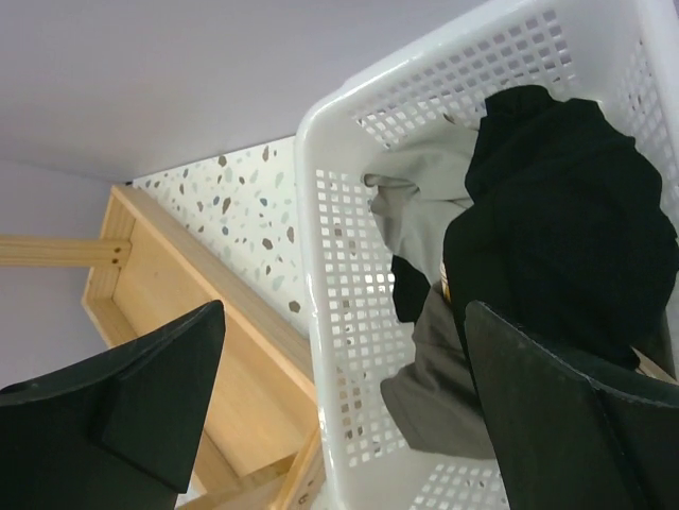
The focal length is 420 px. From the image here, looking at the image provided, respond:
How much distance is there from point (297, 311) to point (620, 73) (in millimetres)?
376

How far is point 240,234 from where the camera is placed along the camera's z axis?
1.869ft

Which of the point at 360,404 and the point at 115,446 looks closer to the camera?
the point at 115,446

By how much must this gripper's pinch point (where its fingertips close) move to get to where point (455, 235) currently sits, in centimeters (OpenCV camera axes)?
(7.6, -3.6, 14.0)

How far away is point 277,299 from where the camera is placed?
520mm

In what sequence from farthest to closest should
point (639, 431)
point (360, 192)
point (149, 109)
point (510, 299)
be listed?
1. point (149, 109)
2. point (360, 192)
3. point (510, 299)
4. point (639, 431)

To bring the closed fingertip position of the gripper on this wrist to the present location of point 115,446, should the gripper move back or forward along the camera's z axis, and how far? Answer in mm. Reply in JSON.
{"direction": "back", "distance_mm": 70}

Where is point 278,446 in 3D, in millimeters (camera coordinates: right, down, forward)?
(-83, 222, 498)

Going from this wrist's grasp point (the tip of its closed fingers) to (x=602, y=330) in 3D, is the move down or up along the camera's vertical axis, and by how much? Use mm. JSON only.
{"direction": "down", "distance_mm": 23}

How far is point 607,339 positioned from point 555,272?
49 mm

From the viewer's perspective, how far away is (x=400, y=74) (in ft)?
1.012

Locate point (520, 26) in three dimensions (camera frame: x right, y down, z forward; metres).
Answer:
(0.109, -0.149, 0.261)

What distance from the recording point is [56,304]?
2.455 feet

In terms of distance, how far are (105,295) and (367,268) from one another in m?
0.615

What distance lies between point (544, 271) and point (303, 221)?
0.188 metres

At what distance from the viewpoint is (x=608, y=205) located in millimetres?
231

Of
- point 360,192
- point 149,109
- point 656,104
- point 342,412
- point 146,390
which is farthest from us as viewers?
point 149,109

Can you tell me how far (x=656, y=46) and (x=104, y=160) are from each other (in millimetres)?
706

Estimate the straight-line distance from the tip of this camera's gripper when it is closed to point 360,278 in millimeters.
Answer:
223

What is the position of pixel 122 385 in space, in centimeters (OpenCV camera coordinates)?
(-4.5, 2.4, 8.2)

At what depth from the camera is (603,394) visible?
0.229 feet

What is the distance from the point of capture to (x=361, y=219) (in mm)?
385

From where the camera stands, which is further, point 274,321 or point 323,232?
point 274,321

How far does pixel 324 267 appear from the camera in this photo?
0.349 metres

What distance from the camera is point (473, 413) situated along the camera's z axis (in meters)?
0.303

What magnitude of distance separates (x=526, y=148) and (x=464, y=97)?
6.8cm
